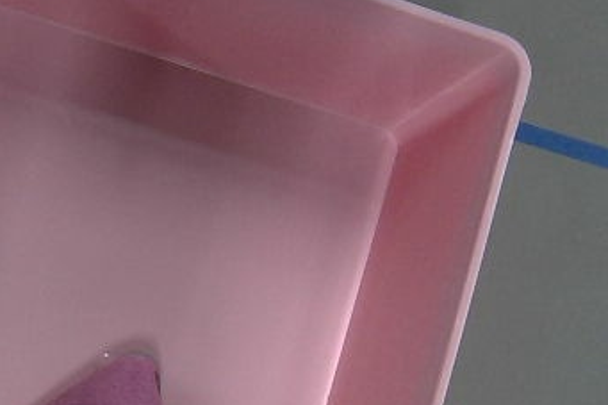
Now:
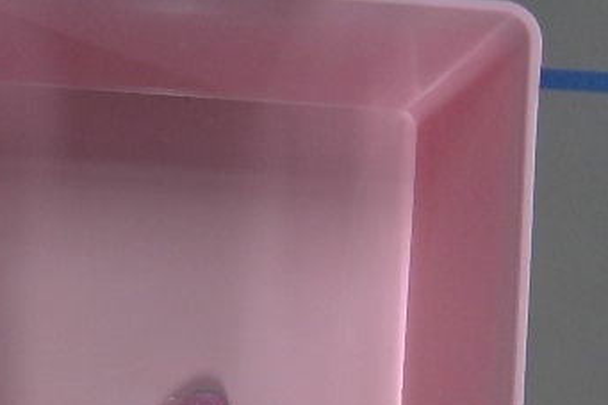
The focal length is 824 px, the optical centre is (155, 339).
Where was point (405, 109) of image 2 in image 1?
[390, 128]
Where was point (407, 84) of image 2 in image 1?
[396, 104]
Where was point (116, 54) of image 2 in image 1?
[128, 4]
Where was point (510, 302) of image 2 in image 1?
[447, 320]
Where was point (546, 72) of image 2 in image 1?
[526, 125]
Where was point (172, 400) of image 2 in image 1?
[105, 356]
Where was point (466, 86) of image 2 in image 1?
[450, 115]
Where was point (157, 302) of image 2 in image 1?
[113, 258]
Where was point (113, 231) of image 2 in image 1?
[85, 179]
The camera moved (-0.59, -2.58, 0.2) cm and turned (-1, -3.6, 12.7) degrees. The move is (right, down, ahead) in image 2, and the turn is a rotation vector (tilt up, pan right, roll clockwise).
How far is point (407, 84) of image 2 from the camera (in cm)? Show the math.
Same point in image 1: (396, 104)
Lens distortion: small
Corrected for the turn = (396, 104) rotated by (1, 3.6, -12.7) degrees = (393, 30)
Disparity in y = 30 − 84 = -54 px
Pixels from centre = 30 − 339 = -309 px
Depth = (focal length × move down − pixels from centre × move ahead) ÷ disparity = (824 × (-2.58) − (-309) × 0.2) ÷ (-54) = (-2125.92 − (-61.8)) ÷ (-54) = -2064.12 ÷ (-54) = 38.2 cm
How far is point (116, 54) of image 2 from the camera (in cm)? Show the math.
Same point in image 1: (128, 4)
Lens distortion: small
Corrected for the turn = (128, 4) rotated by (1, 3.6, -12.7) degrees = (104, -3)
Disparity in y = -3 − 54 = -57 px
Pixels from centre = -3 − 339 = -342 px
Depth = (focal length × move down − pixels from centre × move ahead) ÷ disparity = (824 × (-2.58) − (-342) × 0.2) ÷ (-57) = (-2125.92 − (-68.4)) ÷ (-57) = -2057.52 ÷ (-57) = 36.1 cm
